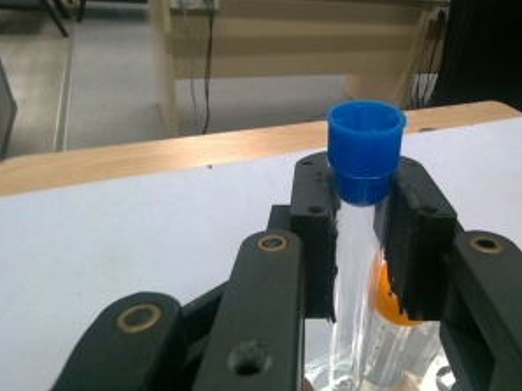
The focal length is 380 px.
Does a 2 inches opening suffice to grasp the blue cap @ [366, 146] across its width? Yes or no?
yes
Actual length of the blue cap @ [366, 146], please.
1.1 inches
